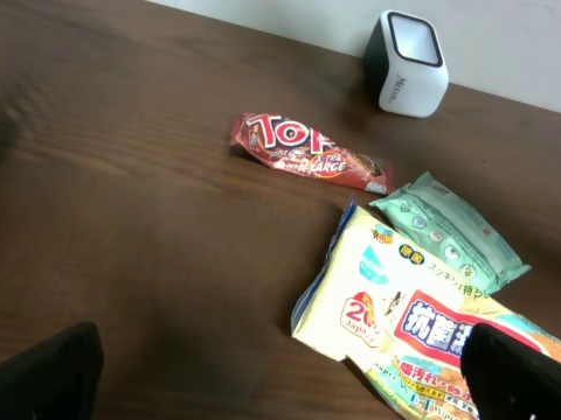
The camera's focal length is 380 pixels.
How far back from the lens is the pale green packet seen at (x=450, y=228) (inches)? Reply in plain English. The pale green packet seen at (x=450, y=228) lies at roughly 12.6 inches from the camera.
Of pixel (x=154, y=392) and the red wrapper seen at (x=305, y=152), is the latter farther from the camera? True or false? True.
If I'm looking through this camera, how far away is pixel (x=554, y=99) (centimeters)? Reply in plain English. The range from the camera to pixel (x=554, y=99) is 67.1 centimeters.
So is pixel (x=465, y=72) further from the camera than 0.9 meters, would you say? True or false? False.
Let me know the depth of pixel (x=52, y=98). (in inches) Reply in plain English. Measured from the camera, pixel (x=52, y=98) is 12.8 inches away.
